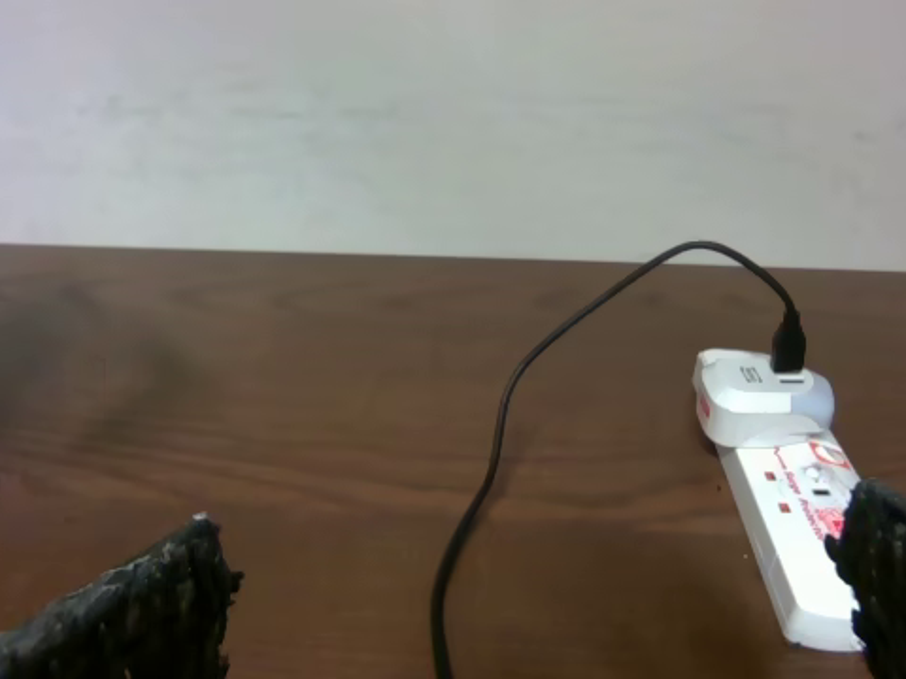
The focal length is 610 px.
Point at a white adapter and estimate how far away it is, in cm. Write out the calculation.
Location: (767, 412)
Edges: (741, 516), (854, 472)
Apparent size = sqrt((854 - 741)^2 + (516 - 472)^2) = 121 px
Real size ≈ 6.4 cm
Distance = focal length * real size / apparent size = 610 * 6.4 / 121 = 32.3 cm
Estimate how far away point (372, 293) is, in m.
0.552
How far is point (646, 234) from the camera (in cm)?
60.1
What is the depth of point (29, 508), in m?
0.328
